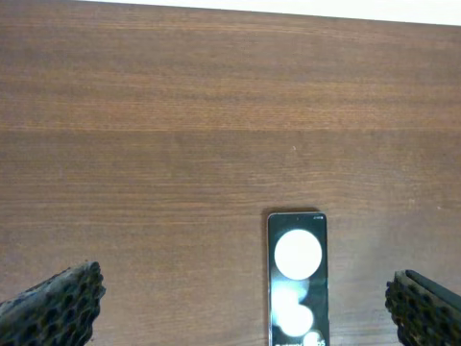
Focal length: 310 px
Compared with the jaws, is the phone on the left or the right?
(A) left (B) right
(B)
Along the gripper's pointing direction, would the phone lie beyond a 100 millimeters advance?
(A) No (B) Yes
(B)
